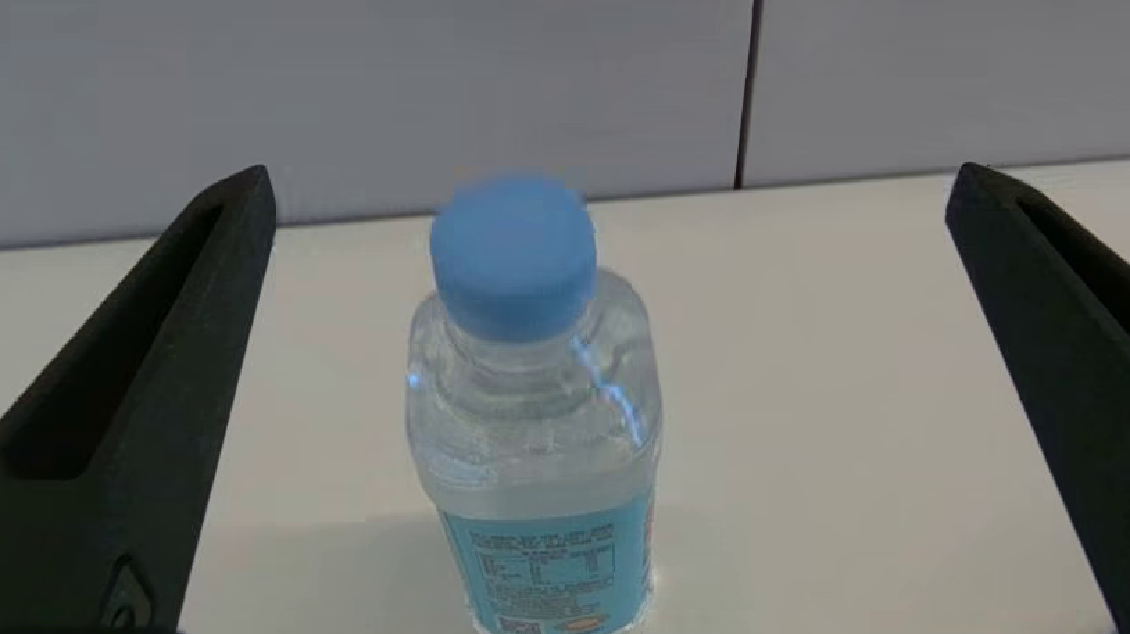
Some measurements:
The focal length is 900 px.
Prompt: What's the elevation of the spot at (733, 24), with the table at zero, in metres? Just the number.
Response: 0.094

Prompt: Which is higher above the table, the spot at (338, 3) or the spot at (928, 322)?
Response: spot at (338, 3)

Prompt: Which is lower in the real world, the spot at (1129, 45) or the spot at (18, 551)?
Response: spot at (1129, 45)

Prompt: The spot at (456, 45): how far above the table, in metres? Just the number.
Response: 0.095

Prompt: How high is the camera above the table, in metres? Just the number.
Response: 0.302

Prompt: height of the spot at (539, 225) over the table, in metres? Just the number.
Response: 0.177

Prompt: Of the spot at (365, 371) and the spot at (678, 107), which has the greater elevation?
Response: spot at (678, 107)

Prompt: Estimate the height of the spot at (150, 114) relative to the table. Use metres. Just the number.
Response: 0.073

